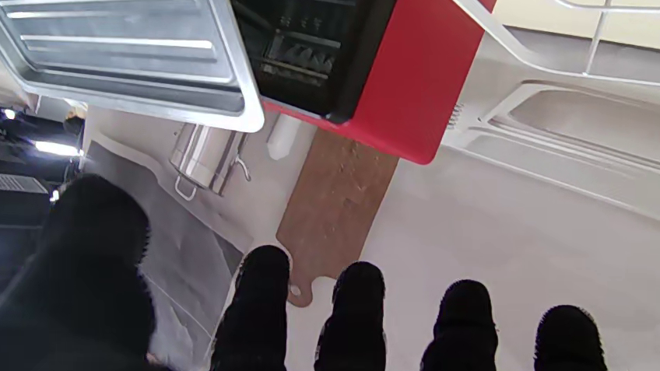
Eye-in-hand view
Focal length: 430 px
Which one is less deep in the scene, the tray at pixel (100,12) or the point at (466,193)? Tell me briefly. Should be the tray at pixel (100,12).
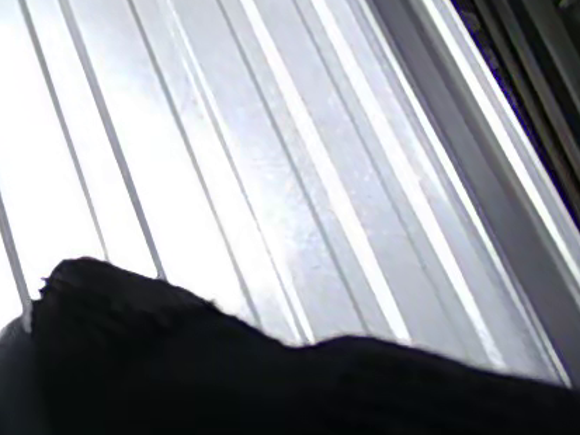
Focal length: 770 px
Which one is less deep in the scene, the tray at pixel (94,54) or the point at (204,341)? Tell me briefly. Should be the point at (204,341).
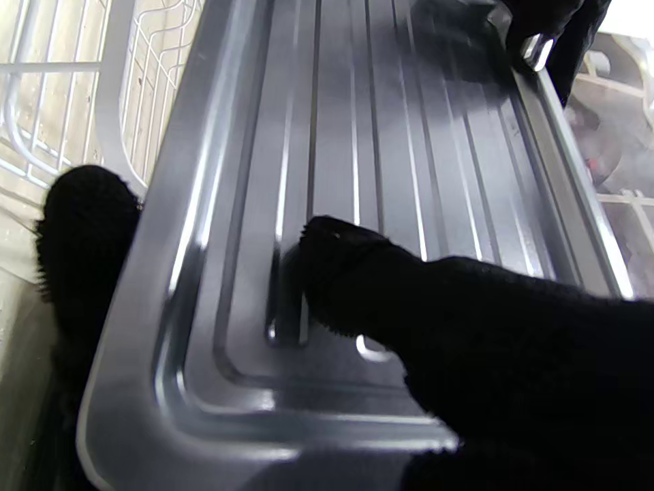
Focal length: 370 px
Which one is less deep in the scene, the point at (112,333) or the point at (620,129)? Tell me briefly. Should be the point at (112,333).
